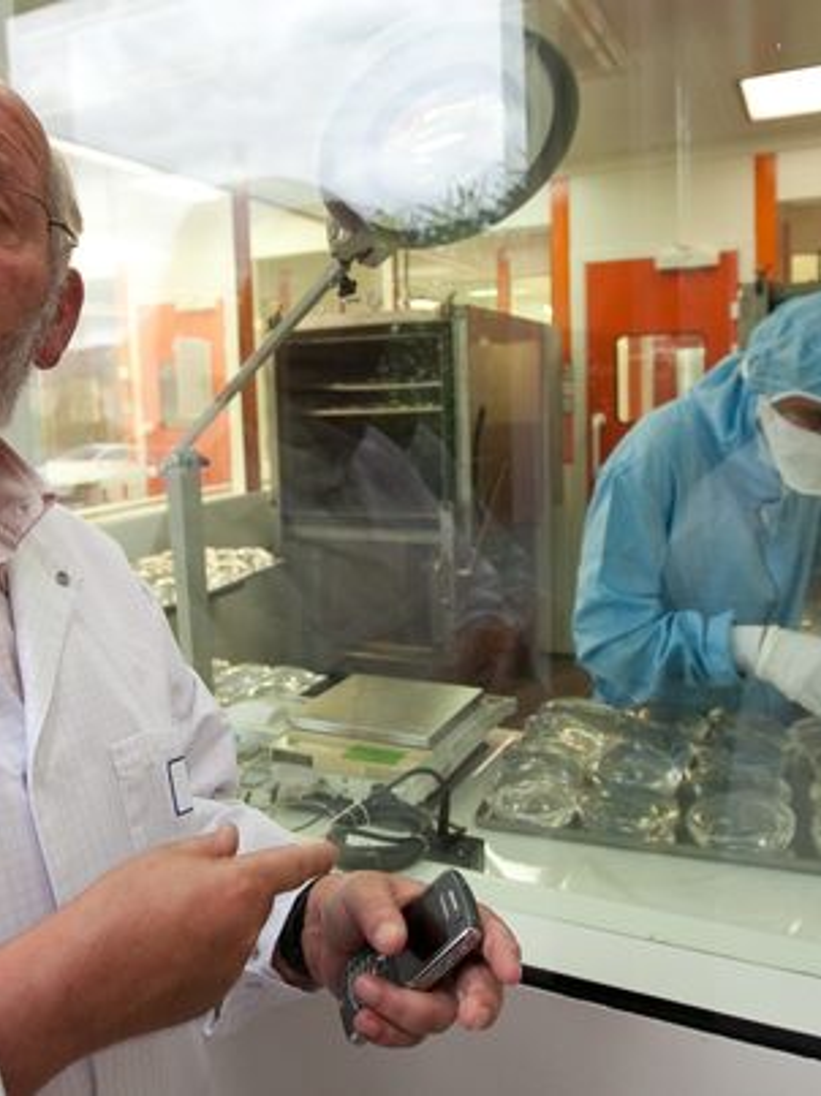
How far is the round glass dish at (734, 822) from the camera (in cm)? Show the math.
Edges: (685, 818), (797, 823)
Real span ≈ 14.8 cm
Span in the image = sqrt((797 - 685)^2 + (823 - 818)^2) = 112 px
Focal length ≈ 900 px
Distance from the camera = focal length * real span / span in the image = 900 * 14.8 / 112 = 118.9 cm
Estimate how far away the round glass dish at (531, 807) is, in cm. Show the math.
Edges: (484, 801), (579, 807)
Real span ≈ 13.2 cm
Span in the image = sqrt((579 - 484)^2 + (807 - 801)^2) = 95 px
Distance from the camera = focal length * real span / span in the image = 900 * 13.2 / 95 = 125.1 cm
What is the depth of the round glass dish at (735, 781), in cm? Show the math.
Edges: (690, 782), (789, 783)
Real span ≈ 14.2 cm
Span in the image = sqrt((789 - 690)^2 + (783 - 782)^2) = 99 px
Distance from the camera = focal length * real span / span in the image = 900 * 14.2 / 99 = 129.1 cm
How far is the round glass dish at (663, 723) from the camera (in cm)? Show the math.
Edges: (626, 713), (711, 724)
Real span ≈ 14.0 cm
Span in the image = sqrt((711 - 626)^2 + (724 - 713)^2) = 86 px
Distance from the camera = focal length * real span / span in the image = 900 * 14.0 / 86 = 146.5 cm
